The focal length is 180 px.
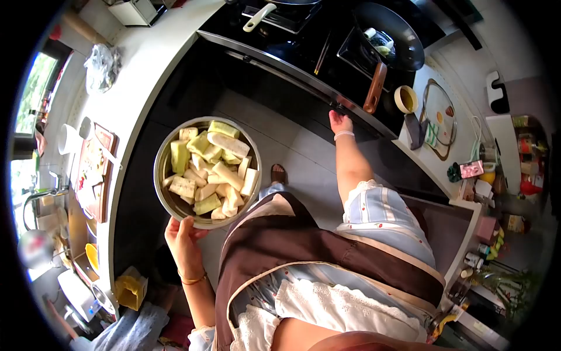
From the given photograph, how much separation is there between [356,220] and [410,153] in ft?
1.825

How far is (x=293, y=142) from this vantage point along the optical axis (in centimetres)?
128.4

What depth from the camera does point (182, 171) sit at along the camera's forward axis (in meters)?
0.347

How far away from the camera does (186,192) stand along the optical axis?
1.047ft

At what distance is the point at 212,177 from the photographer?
0.360 m

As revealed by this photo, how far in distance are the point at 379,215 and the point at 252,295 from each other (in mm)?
223

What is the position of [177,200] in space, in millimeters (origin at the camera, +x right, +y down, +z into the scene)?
(-254, 60, 360)

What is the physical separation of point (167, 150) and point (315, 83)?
0.557 meters

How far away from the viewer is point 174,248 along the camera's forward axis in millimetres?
265

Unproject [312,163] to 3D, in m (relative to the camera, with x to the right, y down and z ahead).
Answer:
(0.189, -0.075, 1.317)

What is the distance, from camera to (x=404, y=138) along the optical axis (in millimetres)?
599

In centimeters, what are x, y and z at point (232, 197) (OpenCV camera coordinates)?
(-11.0, 4.7, 35.2)

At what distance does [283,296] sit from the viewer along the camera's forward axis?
0.661 ft

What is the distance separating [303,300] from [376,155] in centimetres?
147.4

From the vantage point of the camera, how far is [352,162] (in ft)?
1.309

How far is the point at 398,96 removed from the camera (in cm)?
53.5
